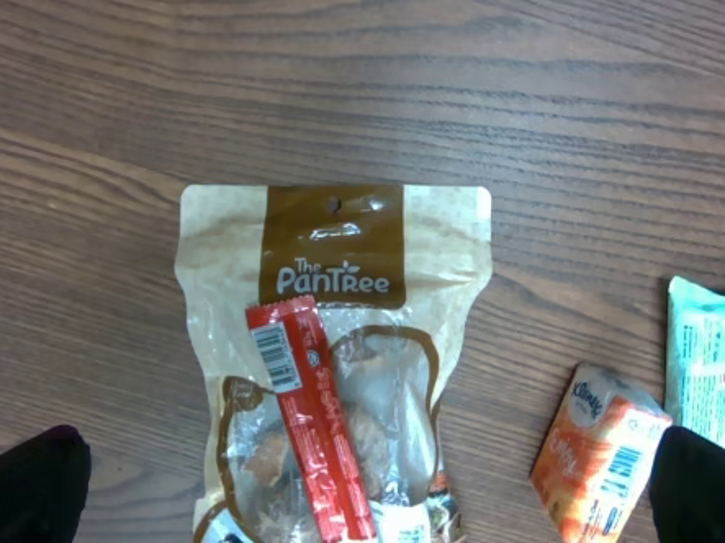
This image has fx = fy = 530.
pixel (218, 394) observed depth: 27.8 centimeters
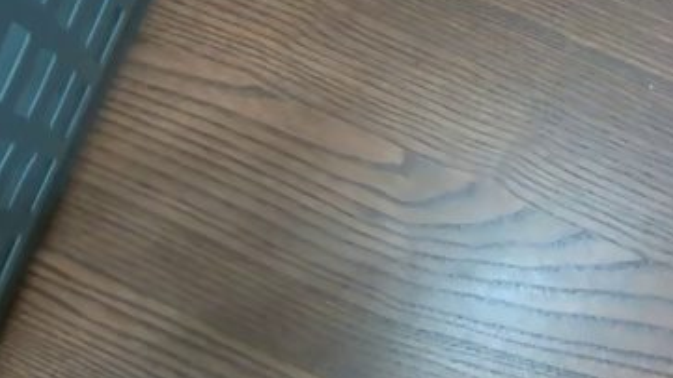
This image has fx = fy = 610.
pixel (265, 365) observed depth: 29.7 centimeters
